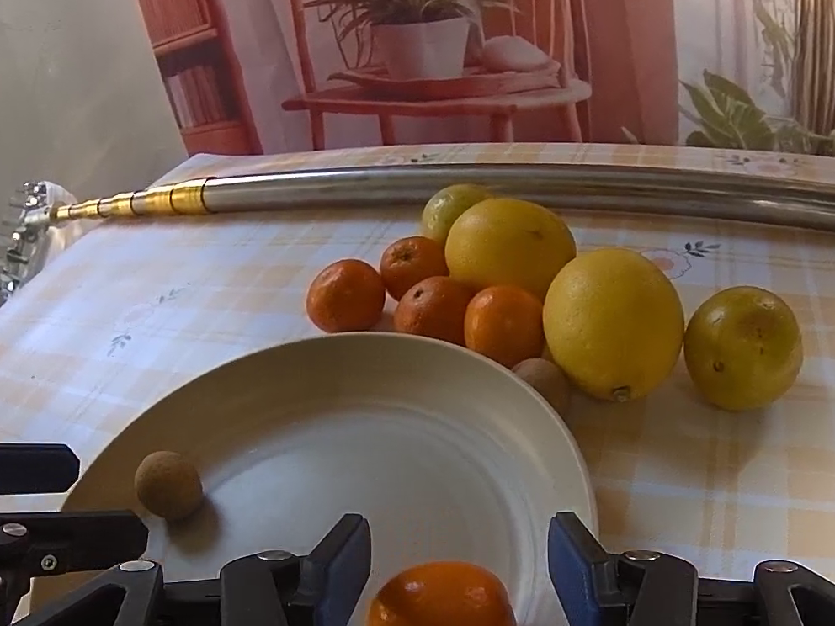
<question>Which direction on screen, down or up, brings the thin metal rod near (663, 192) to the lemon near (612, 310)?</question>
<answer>down</answer>
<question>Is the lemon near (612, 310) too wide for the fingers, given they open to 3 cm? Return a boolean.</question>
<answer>true</answer>
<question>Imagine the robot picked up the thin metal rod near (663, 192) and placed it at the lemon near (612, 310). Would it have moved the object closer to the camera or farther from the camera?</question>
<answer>closer</answer>
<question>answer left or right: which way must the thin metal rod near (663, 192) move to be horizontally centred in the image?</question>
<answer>left</answer>
